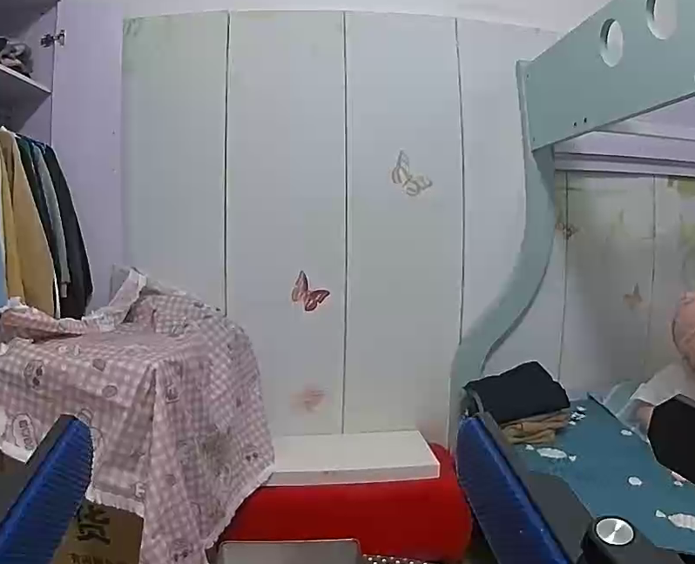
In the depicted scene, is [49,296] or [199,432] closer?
[199,432]

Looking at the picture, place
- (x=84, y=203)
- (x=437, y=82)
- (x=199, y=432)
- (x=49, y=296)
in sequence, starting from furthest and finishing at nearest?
(x=437, y=82) > (x=84, y=203) > (x=49, y=296) > (x=199, y=432)

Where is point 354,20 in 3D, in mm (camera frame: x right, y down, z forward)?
(44, -933, 1771)

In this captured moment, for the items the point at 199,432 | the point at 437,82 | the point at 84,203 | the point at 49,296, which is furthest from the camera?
the point at 437,82

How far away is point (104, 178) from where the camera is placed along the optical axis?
5.453 ft

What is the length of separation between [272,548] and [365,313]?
53.24 inches

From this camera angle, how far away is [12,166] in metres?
1.246

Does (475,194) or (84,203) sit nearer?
(84,203)

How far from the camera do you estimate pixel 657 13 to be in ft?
3.304

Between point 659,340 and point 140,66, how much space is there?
2.252 metres

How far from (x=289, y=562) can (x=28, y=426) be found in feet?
2.687

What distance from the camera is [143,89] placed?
1.719 m

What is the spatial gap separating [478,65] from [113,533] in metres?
1.858

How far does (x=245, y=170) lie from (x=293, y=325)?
55.5 centimetres

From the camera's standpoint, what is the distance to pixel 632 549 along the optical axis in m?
0.074

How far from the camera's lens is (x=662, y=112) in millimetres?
1834

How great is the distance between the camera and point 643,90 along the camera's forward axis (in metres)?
1.069

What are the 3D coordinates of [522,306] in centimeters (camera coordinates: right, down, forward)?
(62.6, 8.8, 185.4)

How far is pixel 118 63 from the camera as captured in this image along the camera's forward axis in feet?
5.374

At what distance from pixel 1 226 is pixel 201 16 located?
1057 millimetres

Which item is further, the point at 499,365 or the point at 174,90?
the point at 499,365

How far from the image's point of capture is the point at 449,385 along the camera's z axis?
6.207ft

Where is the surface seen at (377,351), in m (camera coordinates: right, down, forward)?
(0.106, 0.240, 1.865)
